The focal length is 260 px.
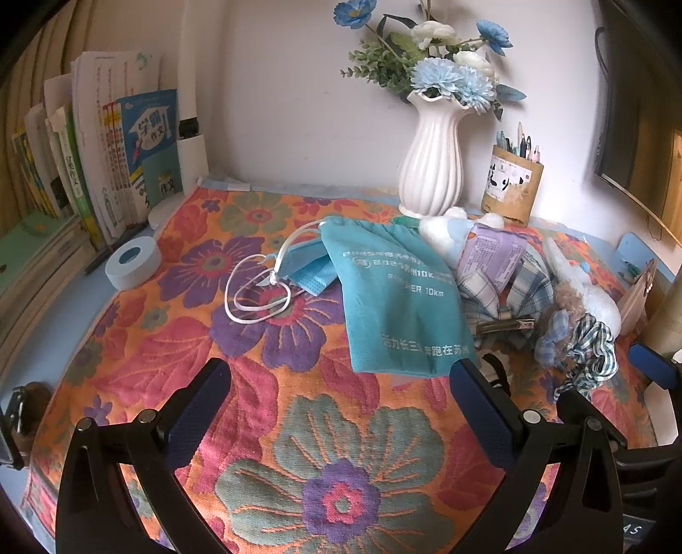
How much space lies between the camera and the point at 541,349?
133mm

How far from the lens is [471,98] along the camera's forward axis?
21.4 cm

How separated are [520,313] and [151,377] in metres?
0.268

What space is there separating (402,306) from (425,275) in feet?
0.114

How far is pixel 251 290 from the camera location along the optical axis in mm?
212

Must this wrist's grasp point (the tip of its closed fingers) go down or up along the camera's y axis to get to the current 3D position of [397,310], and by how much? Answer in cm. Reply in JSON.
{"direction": "up", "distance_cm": 2.3}

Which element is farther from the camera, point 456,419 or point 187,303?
point 187,303

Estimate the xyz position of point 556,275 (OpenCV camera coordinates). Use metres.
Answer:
(0.199, -0.008, 0.178)

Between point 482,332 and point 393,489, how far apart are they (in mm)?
128

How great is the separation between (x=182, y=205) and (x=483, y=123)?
19.11 inches

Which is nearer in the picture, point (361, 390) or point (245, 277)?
point (361, 390)

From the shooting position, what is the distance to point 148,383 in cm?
13.4

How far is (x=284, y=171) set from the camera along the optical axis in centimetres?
41.1

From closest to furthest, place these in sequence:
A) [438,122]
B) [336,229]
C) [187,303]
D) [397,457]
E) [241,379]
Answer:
[397,457]
[241,379]
[336,229]
[187,303]
[438,122]

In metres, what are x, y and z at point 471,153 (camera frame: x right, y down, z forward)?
(0.230, -0.228, 0.370)

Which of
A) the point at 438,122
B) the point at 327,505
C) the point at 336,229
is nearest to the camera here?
the point at 327,505

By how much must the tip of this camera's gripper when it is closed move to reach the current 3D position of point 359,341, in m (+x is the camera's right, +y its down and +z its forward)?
(0.009, -0.013, -0.028)

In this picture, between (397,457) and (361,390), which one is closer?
(397,457)

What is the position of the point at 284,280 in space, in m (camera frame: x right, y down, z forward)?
(-0.046, -0.004, 0.223)

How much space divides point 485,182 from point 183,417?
51.5cm

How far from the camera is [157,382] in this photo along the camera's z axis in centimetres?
13.6

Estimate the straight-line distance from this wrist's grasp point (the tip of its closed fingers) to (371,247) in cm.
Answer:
6.3

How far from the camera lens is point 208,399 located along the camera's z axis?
83mm

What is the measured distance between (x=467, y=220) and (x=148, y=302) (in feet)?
0.990

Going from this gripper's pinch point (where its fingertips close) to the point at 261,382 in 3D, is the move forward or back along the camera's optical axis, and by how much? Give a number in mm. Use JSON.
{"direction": "forward", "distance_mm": 19}

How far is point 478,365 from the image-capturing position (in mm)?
136

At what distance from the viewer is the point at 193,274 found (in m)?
0.223
